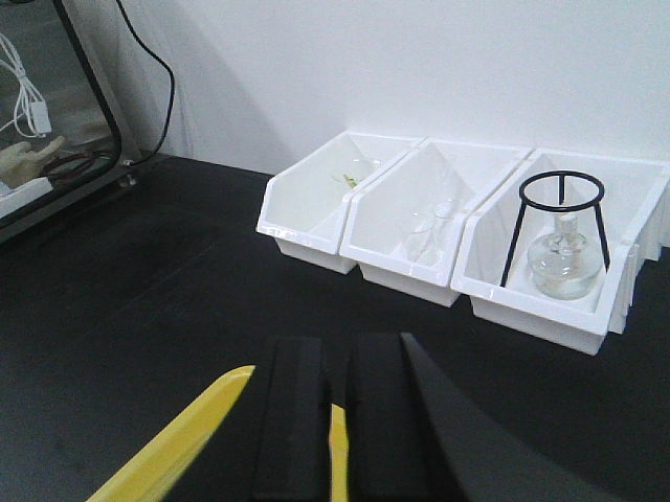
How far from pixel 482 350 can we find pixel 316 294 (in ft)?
0.76

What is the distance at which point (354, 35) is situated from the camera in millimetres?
748

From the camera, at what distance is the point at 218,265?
0.80m

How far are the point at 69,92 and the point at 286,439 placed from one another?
3.649ft

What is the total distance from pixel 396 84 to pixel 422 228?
213 mm

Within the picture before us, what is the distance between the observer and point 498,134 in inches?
27.15

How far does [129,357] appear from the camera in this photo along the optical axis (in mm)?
659

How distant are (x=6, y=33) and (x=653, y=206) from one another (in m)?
1.04

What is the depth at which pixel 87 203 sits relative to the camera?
43.24 inches

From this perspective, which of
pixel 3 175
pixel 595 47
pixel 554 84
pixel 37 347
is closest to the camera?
pixel 595 47

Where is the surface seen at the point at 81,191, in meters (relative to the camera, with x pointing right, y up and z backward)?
(-0.521, 0.088, -1.069)

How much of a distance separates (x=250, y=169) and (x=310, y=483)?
1.05 m

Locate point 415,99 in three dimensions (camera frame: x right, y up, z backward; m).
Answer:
(0.115, 0.194, -0.742)

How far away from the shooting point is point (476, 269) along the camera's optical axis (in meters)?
0.57

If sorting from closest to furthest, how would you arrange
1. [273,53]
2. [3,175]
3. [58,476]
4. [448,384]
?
[448,384] < [58,476] < [273,53] < [3,175]

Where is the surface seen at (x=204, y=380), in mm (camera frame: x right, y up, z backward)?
(-150, -168, -599)

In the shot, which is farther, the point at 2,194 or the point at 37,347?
the point at 2,194

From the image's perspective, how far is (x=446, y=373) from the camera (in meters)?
0.54

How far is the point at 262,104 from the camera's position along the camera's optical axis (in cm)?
95.5

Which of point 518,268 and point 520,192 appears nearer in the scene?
point 520,192

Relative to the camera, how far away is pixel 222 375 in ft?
1.82

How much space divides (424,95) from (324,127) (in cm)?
21.3

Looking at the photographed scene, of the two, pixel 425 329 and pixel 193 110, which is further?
pixel 193 110
